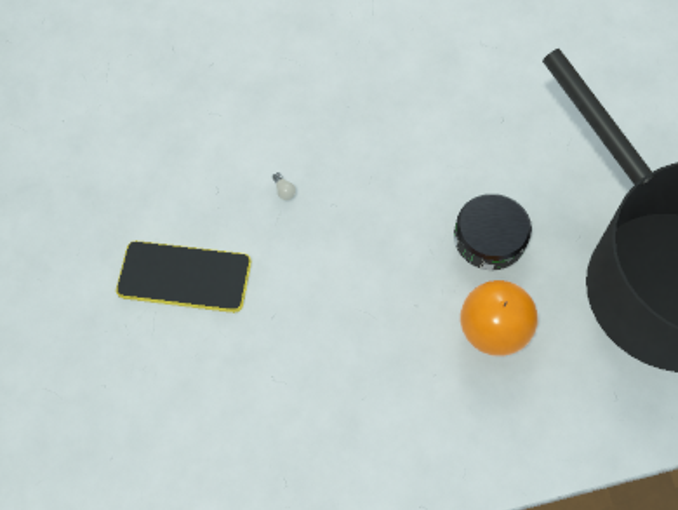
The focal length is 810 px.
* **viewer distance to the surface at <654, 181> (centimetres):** 88.1
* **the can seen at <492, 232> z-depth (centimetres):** 92.3
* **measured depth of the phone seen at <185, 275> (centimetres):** 94.0
